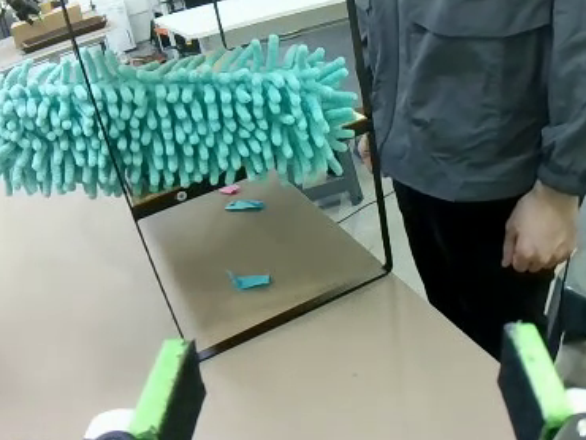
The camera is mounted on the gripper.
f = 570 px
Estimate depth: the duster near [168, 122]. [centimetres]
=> 40.2 centimetres
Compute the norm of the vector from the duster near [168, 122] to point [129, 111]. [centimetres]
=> 3.0 centimetres
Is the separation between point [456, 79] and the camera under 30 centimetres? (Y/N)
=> N
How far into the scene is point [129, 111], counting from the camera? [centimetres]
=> 39.3 centimetres
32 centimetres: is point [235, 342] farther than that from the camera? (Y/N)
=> Y
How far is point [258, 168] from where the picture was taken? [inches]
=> 17.1 inches
